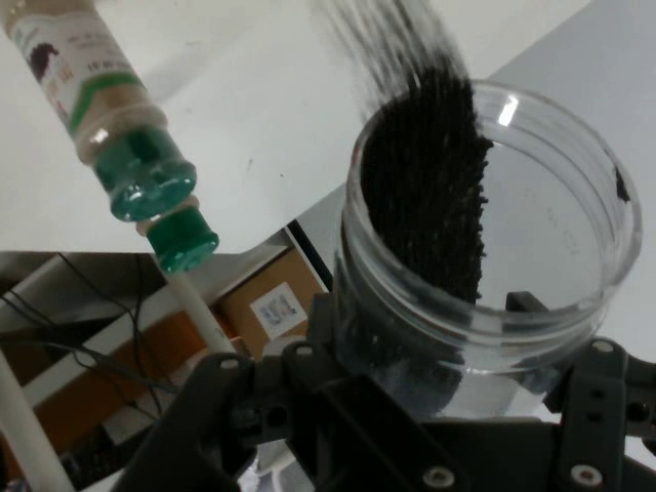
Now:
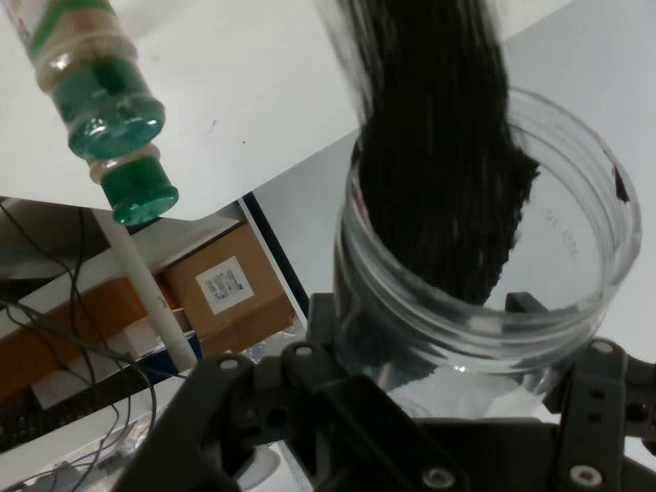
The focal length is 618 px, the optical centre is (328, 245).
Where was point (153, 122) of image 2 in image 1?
[187, 181]
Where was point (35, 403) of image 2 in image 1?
[107, 440]
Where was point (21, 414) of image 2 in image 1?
[94, 452]
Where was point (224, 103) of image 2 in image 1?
[258, 142]
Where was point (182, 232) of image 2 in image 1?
[234, 263]
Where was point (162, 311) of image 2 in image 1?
[220, 341]
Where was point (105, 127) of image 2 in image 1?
[142, 193]
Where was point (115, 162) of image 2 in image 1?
[158, 216]
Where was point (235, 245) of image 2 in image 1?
[285, 271]
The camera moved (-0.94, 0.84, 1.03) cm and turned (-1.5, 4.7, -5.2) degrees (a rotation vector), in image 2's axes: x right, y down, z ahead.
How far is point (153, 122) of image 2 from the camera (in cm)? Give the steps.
Same point in image 1: (187, 181)
Lens distortion: small
With the camera's turn undone = (187, 181) rotated by (1.5, -4.7, 5.2) degrees = (139, 148)
Parallax in y = 148 - 122 = 26 px
Pixels from centre = 148 - 245 = -97 px
Depth = (focal length * move down - pixels from centre * move ahead) / parallax = (618 * 0.84 - (-97) * 1.03) / 26 = (519.12 - (-99.91)) / 26 = 619.03 / 26 = 23.8 cm
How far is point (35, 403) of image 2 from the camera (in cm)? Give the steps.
Same point in image 1: (107, 440)
Lens distortion: small
With the camera's turn undone = (107, 440) rotated by (1.5, -4.7, 5.2) degrees = (33, 405)
Parallax in x = 33 - 35 = -2 px, too small to triangulate
Estimated depth ~ 124.1 cm
